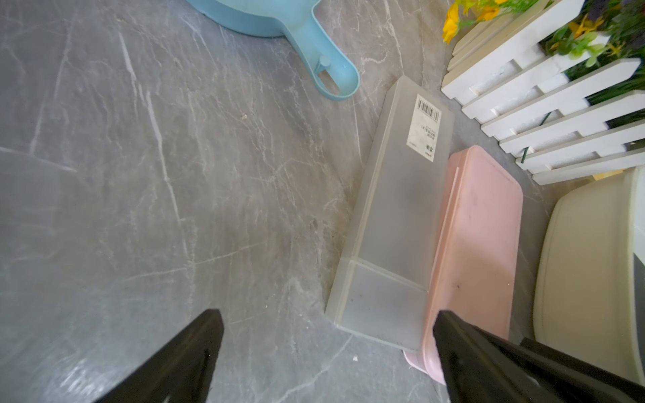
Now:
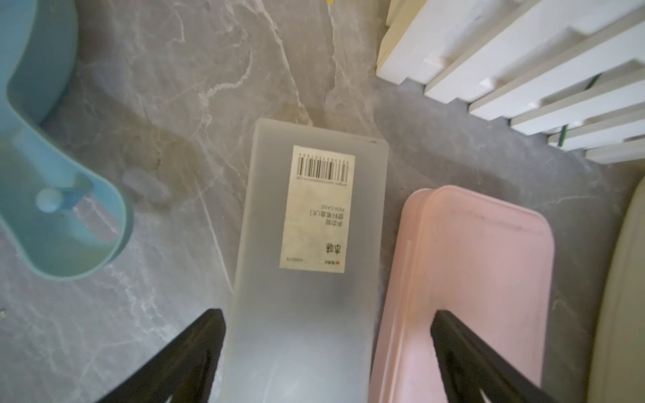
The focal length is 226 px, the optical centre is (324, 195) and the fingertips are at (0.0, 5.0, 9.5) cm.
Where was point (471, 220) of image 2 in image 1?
[489, 165]
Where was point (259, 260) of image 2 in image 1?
[397, 136]
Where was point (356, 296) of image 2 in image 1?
[437, 176]
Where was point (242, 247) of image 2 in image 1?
[389, 127]
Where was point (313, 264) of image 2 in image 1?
[420, 150]
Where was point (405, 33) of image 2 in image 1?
[469, 69]
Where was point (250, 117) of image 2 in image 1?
[382, 80]
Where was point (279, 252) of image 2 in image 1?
[407, 137]
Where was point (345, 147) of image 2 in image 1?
[438, 106]
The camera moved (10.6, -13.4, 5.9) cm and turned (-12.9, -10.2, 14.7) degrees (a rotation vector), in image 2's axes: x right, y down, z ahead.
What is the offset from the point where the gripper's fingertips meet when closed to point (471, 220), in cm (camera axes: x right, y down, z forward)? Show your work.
Match in image 1: (489, 165)
Lens distortion: small
Corrected for the turn = (489, 165) rotated by (12.9, 10.2, -14.7) degrees = (555, 41)
Disparity in y = 41 - 220 = -179 px
Pixels from centre = 41 - 195 = -154 px
Depth = (focal length * move down - pixels from centre * move ahead) / disparity = (226 * (-13.4) - (-154) * 5.9) / (-179) = (-3028.4 - (-908.6)) / (-179) = -2119.8 / (-179) = 11.8 cm
Right of the camera = (x - centre x) * depth / focal length = (471 - 324) * 11.8 / 226 = 7.7 cm
Down from the camera = (y - centre y) * depth / focal length = (220 - 195) * 11.8 / 226 = 1.3 cm
Offset = (right, down, depth) - fingertips = (7.7, 1.3, 11.8) - (0.0, 5.0, 9.5) = (7.7, -3.7, 2.3) cm
Between the fingers? no
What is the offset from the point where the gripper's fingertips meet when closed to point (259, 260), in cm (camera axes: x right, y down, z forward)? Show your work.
Match in image 1: (397, 136)
Lens distortion: small
Corrected for the turn = (397, 136) rotated by (12.9, 10.2, -14.7) degrees = (426, 44)
Disparity in y = 44 - 260 = -216 px
Pixels from centre = 44 - 195 = -151 px
Depth = (focal length * move down - pixels from centre * move ahead) / disparity = (226 * (-13.4) - (-151) * 5.9) / (-216) = (-3028.4 - (-890.9)) / (-216) = -2137.5 / (-216) = 9.9 cm
Right of the camera: about -2.9 cm
Down from the camera: about 2.7 cm
Offset = (right, down, depth) - fingertips = (-2.9, 2.7, 9.9) - (0.0, 5.0, 9.5) = (-2.9, -2.3, 0.4) cm
Between the fingers? no
